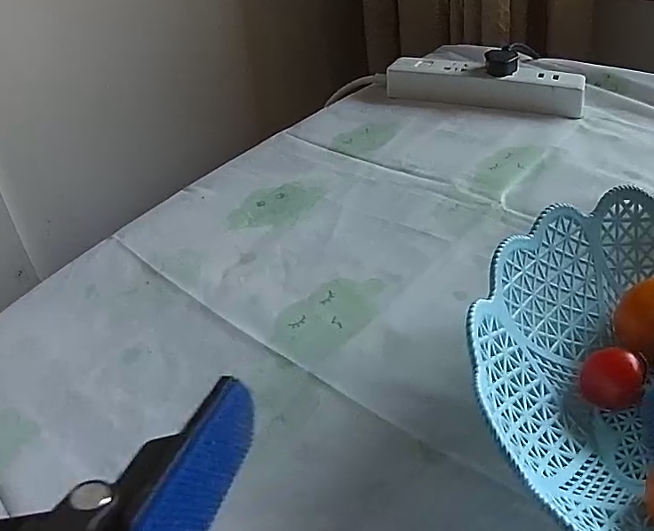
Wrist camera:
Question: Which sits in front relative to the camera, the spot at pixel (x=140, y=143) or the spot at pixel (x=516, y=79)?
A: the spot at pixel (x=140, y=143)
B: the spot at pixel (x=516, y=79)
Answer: B

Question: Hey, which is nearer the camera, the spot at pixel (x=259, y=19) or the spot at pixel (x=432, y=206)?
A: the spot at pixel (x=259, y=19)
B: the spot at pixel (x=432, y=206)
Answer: B

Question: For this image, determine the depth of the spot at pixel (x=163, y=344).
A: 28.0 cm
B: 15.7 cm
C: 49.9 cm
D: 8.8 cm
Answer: A

